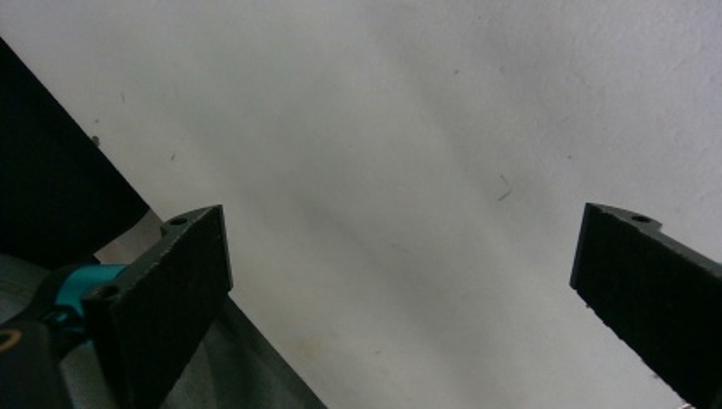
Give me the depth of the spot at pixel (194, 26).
107 mm
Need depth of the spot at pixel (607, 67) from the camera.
104 mm
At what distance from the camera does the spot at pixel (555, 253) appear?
117 mm
